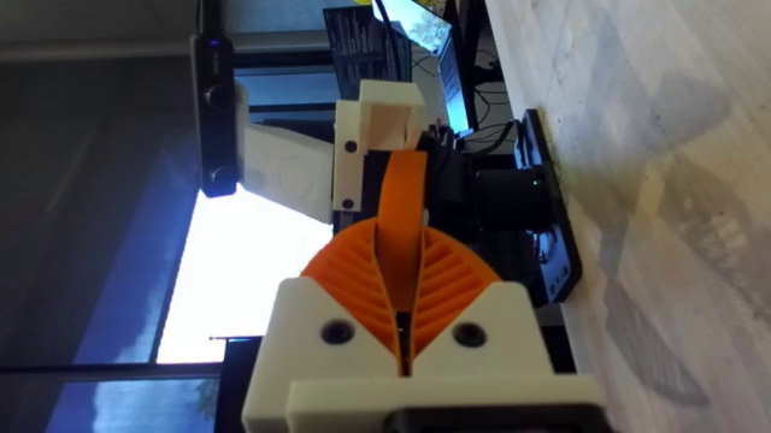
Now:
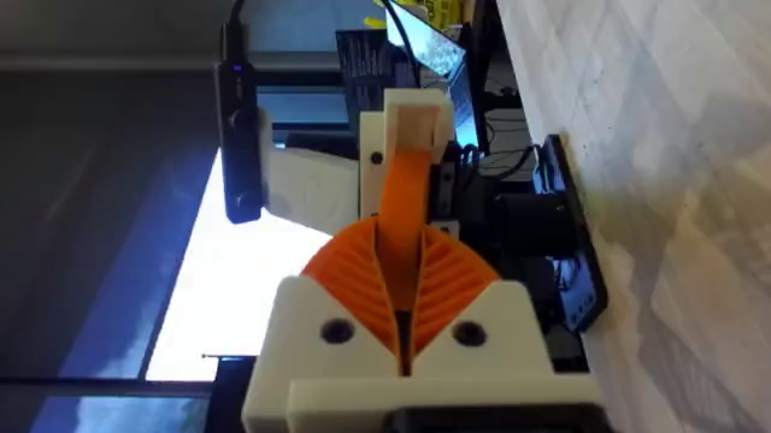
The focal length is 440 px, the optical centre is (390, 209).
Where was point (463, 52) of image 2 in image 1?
[449, 26]
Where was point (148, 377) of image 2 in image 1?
[159, 360]
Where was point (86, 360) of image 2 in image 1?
[98, 347]
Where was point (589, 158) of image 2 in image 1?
[563, 132]
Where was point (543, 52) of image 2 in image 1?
[521, 25]
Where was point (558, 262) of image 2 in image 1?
[537, 236]
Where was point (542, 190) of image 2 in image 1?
[522, 165]
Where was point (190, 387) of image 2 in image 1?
[201, 369]
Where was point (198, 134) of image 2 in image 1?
[192, 119]
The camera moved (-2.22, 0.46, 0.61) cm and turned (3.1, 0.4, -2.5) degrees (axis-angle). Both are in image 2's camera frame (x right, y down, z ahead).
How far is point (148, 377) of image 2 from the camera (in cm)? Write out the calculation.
Same point in image 1: (159, 360)
Lens distortion: small
Without the rotation = (159, 360) rotated by (-3.1, -0.4, 2.5) degrees = (143, 377)
Parallax in x = 143 − 148 = -5 px, too small to triangulate
Depth ≈ 168.6 cm
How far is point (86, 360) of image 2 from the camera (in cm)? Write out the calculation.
Same point in image 1: (98, 347)
Lens distortion: small
Without the rotation = (98, 347) rotated by (-3.1, -0.4, 2.5) degrees = (82, 361)
Parallax in x = 82 − 86 = -4 px, too small to triangulate
Depth ≈ 166.2 cm
